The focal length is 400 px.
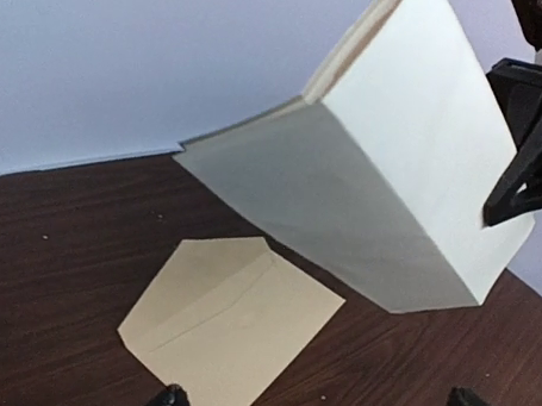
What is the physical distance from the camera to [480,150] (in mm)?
152

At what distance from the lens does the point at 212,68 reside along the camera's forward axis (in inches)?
24.00

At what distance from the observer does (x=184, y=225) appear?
0.48 meters

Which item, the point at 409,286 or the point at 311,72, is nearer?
the point at 409,286

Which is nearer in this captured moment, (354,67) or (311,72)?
(354,67)

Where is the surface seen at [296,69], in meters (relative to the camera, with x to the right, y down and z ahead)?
(0.044, -0.248, 0.719)

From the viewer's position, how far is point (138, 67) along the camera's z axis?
53.2 cm

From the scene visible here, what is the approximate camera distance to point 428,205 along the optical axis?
0.15m

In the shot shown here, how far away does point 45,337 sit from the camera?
1.000ft

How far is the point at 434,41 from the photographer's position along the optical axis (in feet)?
0.38

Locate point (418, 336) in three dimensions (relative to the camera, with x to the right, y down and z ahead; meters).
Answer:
(0.164, 0.152, 0.414)

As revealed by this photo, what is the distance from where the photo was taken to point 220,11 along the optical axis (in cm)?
55.9

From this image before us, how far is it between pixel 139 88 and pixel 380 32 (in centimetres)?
51.2

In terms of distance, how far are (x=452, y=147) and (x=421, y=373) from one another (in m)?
0.32

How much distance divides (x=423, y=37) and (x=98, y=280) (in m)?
0.37

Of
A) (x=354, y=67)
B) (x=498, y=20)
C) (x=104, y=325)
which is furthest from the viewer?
(x=498, y=20)

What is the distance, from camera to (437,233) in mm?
156

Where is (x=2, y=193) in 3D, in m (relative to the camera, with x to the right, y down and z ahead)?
(-0.342, -0.012, 0.435)

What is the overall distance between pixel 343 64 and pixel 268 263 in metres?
0.37

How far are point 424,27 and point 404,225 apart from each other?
2.97 inches

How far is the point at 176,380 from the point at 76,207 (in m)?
0.26

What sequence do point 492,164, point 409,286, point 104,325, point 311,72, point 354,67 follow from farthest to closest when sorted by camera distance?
point 311,72 → point 104,325 → point 409,286 → point 492,164 → point 354,67

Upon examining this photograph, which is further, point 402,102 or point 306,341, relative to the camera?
point 306,341
